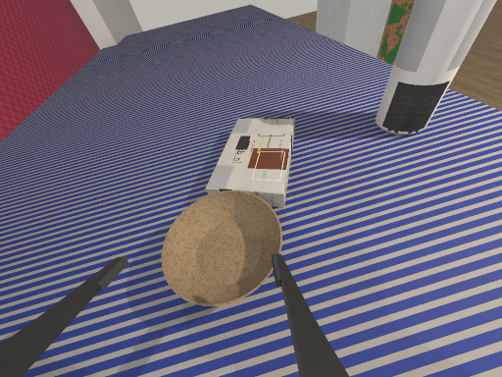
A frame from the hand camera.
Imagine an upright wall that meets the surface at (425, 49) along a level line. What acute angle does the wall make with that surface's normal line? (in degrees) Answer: 90 deg
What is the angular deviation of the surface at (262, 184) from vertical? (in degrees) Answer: 90 deg
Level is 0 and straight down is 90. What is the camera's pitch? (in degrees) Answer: 48 deg
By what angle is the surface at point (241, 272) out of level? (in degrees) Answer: 1 deg
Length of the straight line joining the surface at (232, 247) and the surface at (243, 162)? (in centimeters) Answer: 9.0 centimeters
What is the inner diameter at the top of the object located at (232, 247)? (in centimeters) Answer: 8.9 centimeters
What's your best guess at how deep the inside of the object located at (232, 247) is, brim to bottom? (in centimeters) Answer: 2.2 centimeters
